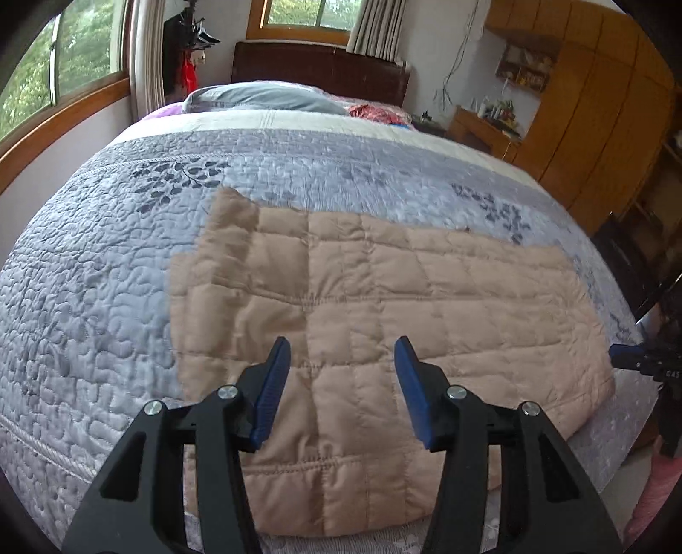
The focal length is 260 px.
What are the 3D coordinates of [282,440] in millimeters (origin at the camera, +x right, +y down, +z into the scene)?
(-34, 92, 126)

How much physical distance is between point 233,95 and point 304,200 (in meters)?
0.87

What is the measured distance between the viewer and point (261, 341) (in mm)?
162

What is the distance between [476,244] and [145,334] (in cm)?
38.0

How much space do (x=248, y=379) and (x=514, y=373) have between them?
22.2cm

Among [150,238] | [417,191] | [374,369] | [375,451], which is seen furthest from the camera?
[417,191]

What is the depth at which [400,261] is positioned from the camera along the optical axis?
0.793 feet

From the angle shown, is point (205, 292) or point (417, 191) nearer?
point (205, 292)

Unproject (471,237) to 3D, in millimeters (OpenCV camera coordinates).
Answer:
(170, -56, 310)

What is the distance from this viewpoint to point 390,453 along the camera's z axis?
5.31 inches

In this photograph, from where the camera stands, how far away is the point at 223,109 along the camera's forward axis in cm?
79.1

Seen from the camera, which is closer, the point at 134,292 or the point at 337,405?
the point at 337,405

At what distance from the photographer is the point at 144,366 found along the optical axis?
16.7 cm

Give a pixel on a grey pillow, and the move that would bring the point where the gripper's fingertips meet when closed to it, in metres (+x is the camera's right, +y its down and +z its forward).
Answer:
(264,98), offset (-0.306, -0.755, 0.694)

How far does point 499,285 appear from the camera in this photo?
0.26 metres

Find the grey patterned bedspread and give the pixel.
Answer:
(85, 290)

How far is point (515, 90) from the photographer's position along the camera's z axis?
2.07m

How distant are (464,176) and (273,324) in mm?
593

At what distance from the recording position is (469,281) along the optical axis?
0.25 m

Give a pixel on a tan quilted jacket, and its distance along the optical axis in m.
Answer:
(367, 324), 0.191 m
